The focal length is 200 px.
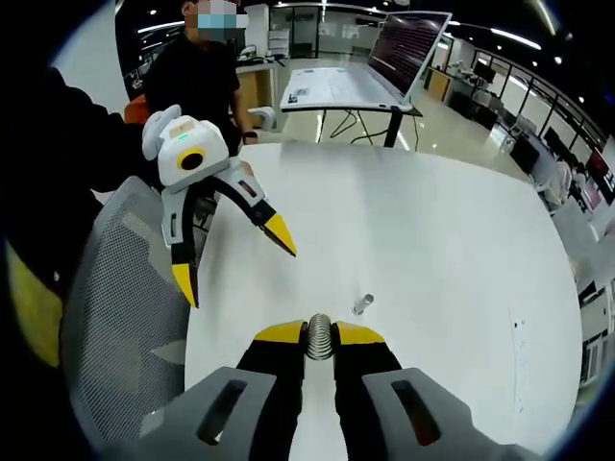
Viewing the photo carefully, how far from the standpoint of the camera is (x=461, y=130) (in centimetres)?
237.5

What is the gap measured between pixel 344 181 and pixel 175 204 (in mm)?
313

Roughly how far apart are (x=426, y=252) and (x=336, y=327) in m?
0.276

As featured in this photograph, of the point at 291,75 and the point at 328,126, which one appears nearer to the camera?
the point at 291,75

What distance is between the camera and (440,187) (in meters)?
0.409

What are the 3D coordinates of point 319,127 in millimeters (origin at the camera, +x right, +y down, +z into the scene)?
(45, -1135, 1944)

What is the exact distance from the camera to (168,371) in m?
0.194

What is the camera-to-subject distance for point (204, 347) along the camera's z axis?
221 mm

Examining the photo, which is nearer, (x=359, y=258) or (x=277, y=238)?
(x=277, y=238)

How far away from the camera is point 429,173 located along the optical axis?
43.7cm

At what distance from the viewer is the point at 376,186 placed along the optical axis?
0.395 meters

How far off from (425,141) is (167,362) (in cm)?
261.8

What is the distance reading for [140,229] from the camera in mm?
206

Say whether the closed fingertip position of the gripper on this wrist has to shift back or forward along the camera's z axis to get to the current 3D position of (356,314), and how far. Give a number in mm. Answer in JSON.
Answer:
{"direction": "forward", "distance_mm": 134}

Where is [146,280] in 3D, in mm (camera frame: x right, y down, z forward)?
(-236, 65, 207)

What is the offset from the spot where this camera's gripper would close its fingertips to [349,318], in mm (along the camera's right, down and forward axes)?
(42, 51, 131)

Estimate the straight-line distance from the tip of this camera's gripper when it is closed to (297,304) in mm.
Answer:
147

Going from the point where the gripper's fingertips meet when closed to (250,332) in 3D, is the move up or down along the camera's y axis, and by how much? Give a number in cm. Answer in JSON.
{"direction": "down", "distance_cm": 6.9}

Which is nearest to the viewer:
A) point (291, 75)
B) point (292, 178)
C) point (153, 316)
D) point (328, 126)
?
point (153, 316)

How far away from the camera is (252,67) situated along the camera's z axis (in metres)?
1.298

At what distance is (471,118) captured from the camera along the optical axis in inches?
108.72

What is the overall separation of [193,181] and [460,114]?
4.869m

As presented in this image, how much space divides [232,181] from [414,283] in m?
0.291

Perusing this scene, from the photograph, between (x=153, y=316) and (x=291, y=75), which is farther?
(x=291, y=75)

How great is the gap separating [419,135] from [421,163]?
2079mm

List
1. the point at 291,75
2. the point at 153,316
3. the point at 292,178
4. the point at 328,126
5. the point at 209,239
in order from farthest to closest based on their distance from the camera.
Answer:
the point at 328,126 > the point at 291,75 > the point at 292,178 > the point at 209,239 > the point at 153,316

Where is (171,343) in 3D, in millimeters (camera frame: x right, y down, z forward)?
(-218, 165, 219)
